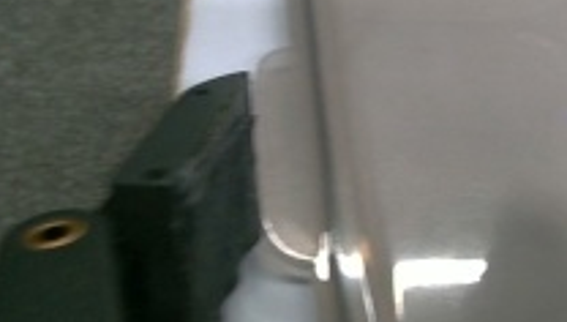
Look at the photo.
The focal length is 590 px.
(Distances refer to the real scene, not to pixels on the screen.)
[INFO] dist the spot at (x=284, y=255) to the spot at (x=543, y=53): 8.0 centimeters
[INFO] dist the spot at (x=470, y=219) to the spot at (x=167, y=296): 6.0 centimeters
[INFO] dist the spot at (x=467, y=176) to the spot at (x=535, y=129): 1.8 centimeters
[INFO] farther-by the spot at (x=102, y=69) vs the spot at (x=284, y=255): 85.5 centimeters
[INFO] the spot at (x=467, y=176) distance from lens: 11.5 centimeters
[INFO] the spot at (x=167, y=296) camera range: 7.9 centimeters
